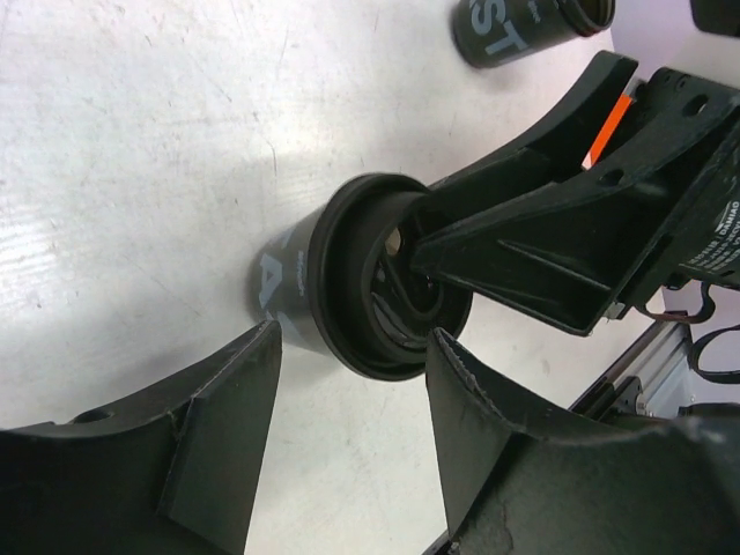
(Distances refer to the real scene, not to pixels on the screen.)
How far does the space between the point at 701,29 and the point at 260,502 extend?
0.30 metres

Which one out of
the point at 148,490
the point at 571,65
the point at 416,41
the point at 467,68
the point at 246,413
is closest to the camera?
the point at 148,490

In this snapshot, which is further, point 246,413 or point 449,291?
point 449,291

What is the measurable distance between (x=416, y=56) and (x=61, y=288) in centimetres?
29.5

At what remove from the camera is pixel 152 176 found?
0.23 m

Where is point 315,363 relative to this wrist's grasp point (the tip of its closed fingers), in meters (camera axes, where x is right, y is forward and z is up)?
(-0.027, 0.128, -0.032)

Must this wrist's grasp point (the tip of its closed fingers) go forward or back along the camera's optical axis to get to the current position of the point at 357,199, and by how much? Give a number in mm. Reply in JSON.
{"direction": "forward", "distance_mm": 25}

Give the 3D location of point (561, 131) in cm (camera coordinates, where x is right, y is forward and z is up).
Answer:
(8.8, 20.5, 6.9)

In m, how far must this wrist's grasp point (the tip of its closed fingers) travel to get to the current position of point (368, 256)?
0.03

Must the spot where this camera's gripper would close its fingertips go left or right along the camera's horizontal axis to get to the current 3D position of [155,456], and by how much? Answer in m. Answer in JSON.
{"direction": "left", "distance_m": 0.026}

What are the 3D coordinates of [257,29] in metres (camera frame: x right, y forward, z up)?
(-0.066, 0.269, 0.151)

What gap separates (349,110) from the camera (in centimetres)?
30.8

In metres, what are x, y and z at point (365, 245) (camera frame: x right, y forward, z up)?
(-0.001, 0.164, 0.013)

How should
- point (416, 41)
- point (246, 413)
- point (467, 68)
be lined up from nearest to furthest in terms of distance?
point (246, 413) → point (416, 41) → point (467, 68)

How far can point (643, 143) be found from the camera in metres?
0.16

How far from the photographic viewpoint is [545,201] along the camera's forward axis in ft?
0.56

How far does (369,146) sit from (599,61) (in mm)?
155

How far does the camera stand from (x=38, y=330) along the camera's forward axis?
193 millimetres

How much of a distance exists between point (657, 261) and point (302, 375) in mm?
190

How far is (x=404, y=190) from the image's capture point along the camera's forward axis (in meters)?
0.19

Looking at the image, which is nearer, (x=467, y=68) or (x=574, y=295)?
(x=574, y=295)

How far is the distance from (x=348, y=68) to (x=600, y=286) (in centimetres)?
22.5

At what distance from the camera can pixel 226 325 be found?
0.24m

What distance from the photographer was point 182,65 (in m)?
0.24

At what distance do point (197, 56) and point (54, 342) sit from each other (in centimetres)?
16.3

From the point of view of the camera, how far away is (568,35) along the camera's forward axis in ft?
1.09

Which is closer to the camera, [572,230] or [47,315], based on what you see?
[572,230]
